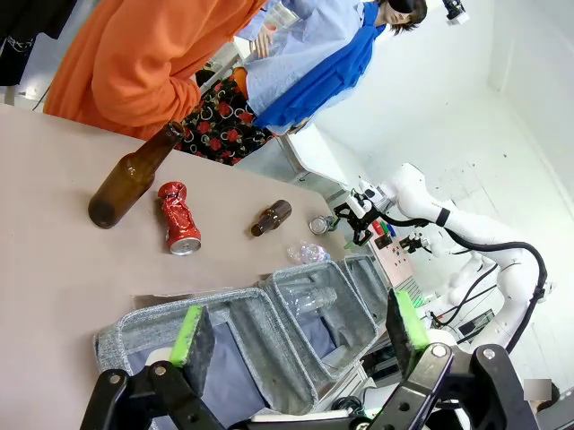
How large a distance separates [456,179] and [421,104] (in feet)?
3.042

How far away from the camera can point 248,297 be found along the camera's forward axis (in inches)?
20.30

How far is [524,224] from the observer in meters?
2.867

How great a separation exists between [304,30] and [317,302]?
95.8 cm

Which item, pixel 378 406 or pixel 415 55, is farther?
pixel 415 55

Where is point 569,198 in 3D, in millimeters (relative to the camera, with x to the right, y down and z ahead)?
(3050, -233, 2572)

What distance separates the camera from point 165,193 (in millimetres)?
524

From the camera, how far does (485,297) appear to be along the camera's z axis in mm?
2568

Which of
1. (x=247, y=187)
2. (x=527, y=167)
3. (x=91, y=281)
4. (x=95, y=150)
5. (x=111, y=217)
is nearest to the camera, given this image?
(x=91, y=281)

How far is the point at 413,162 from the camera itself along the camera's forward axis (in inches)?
139.22

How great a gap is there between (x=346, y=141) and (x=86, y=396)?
3.336 m

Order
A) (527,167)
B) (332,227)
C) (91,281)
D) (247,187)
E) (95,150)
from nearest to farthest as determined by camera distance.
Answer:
(91,281) → (95,150) → (247,187) → (332,227) → (527,167)

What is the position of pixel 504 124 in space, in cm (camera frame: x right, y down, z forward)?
(241.1, -105.6, 295.1)

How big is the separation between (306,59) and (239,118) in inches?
13.88

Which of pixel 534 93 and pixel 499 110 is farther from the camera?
pixel 499 110

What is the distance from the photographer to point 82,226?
0.391 metres

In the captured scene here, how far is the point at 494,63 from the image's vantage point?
252.1 cm

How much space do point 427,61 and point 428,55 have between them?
3.20 inches

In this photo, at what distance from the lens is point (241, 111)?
4.023 ft

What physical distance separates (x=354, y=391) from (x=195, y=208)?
2.618ft

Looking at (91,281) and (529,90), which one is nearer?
(91,281)

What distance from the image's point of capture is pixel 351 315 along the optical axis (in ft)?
2.519

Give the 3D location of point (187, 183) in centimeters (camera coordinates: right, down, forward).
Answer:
(-20.4, -7.5, 64.4)
